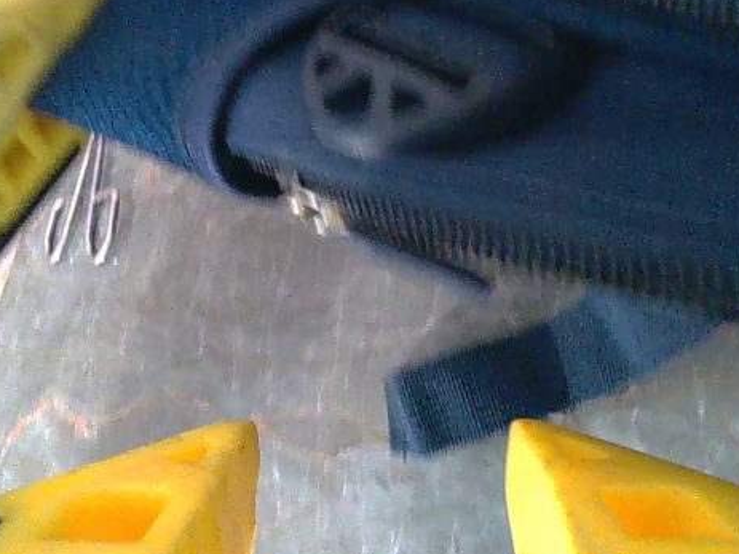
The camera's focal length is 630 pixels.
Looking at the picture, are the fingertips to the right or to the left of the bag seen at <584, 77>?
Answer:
left
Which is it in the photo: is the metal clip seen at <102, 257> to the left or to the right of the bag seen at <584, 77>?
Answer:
left
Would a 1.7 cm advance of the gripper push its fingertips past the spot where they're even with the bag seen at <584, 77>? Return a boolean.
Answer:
False
